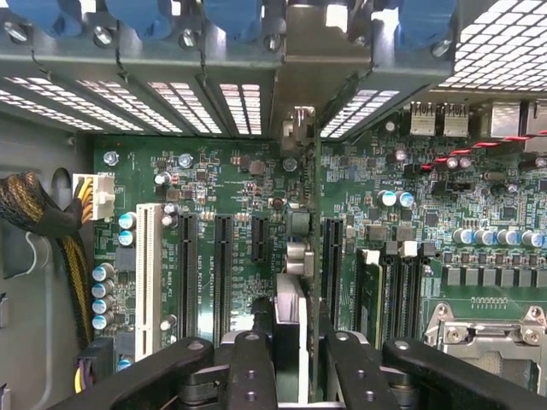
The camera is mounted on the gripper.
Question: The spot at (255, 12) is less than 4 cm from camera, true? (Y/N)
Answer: N

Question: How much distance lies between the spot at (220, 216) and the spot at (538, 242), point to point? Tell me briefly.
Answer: Estimated: 18.1 cm.

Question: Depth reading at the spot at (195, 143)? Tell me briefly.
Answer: I'd say 18.9 cm.

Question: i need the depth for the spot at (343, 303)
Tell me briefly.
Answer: Roughly 19.3 cm from the viewpoint.

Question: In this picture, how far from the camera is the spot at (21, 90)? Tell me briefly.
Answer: Estimated at 10.4 cm.

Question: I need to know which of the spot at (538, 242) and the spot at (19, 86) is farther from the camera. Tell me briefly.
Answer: The spot at (538, 242) is further away.

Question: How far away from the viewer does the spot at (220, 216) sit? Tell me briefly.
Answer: Close to 18.9 cm.

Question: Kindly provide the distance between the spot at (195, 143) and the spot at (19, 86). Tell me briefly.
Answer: I'd say 9.4 cm.

